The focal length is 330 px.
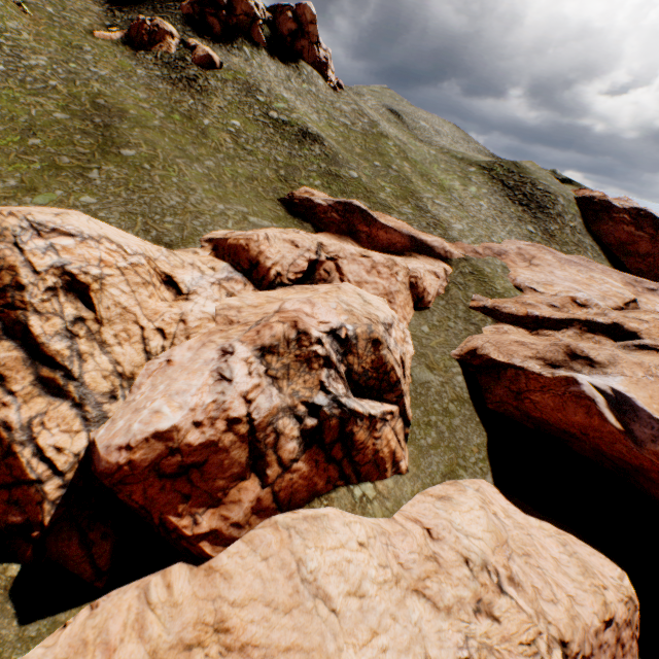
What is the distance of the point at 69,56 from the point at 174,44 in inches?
486

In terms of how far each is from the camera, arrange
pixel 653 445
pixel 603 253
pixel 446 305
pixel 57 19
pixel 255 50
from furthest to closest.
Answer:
1. pixel 603 253
2. pixel 255 50
3. pixel 57 19
4. pixel 446 305
5. pixel 653 445

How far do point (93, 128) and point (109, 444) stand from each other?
30113 mm

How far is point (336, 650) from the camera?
11086 millimetres

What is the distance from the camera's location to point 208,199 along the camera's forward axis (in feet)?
91.7

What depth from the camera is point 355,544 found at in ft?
44.4

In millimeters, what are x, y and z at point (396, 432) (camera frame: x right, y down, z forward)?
(3764, 5776, 18391)

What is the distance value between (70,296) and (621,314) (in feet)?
129

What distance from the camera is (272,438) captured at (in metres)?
13.7

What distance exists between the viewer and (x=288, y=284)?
2325cm

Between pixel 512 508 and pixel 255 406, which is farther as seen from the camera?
pixel 512 508

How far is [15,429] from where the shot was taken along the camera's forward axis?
11.8 metres

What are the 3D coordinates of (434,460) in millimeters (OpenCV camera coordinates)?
(6220, 7813, 19609)

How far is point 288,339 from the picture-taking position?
619 inches

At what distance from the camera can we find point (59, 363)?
1300cm

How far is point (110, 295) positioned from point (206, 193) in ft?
54.5

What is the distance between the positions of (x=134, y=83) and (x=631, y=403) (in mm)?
52017

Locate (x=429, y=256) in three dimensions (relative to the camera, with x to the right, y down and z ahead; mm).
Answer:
(10093, -7298, 33125)

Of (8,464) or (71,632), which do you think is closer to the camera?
(71,632)

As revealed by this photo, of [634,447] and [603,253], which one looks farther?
[603,253]

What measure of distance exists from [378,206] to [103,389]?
3197 centimetres

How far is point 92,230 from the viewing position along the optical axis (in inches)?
621

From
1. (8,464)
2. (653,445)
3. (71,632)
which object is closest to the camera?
(71,632)
